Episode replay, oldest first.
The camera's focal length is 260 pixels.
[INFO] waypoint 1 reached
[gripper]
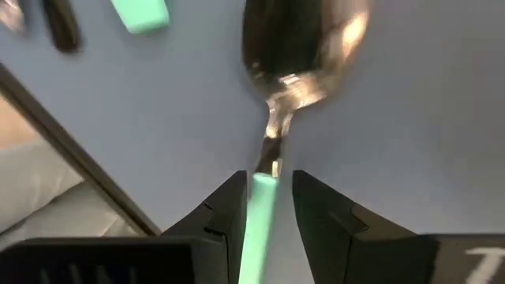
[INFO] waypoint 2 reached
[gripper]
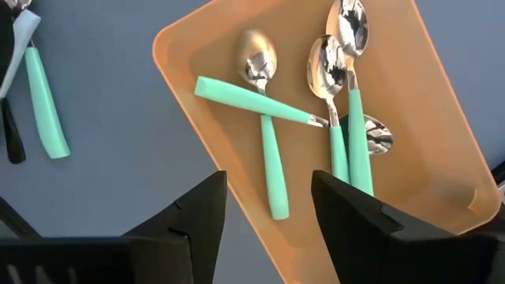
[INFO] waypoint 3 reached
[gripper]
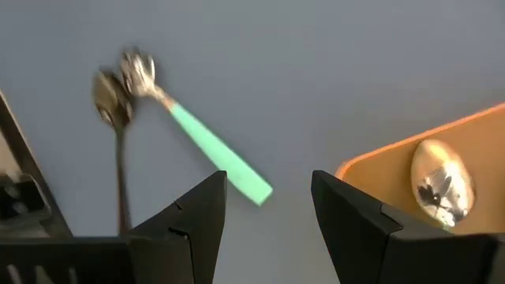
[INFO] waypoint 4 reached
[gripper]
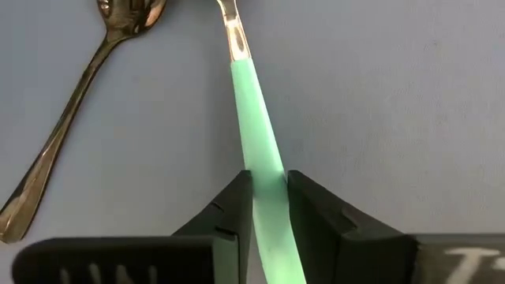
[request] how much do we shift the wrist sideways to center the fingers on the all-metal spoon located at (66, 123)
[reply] left by 102 millimetres
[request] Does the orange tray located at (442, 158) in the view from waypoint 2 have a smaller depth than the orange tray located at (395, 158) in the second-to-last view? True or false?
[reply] false
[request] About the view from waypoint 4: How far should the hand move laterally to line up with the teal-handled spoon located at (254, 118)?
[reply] left by 9 millimetres
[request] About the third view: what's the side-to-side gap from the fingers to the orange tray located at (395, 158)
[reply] right by 99 millimetres
